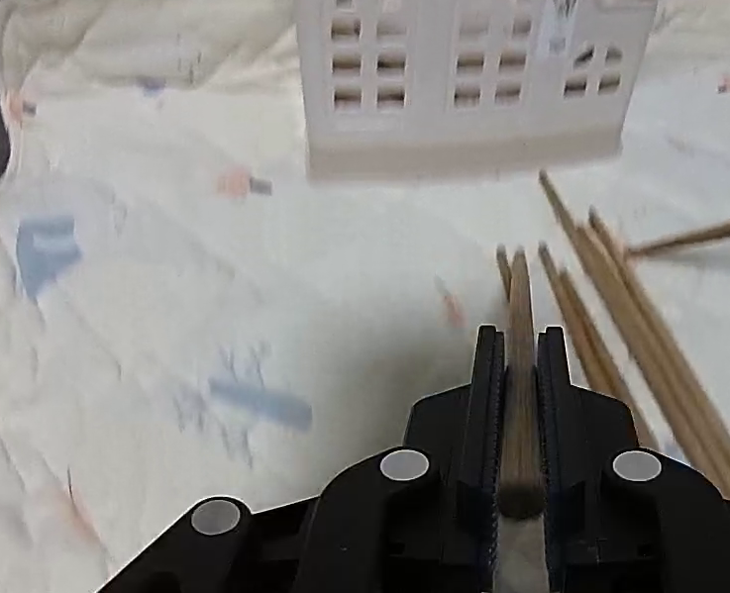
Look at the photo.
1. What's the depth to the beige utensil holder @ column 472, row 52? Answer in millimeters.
275
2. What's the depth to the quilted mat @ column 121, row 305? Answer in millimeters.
283
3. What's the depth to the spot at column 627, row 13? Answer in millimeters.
264
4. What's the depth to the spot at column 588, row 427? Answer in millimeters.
84
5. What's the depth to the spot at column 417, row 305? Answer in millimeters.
280
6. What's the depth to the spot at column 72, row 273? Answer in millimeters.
292
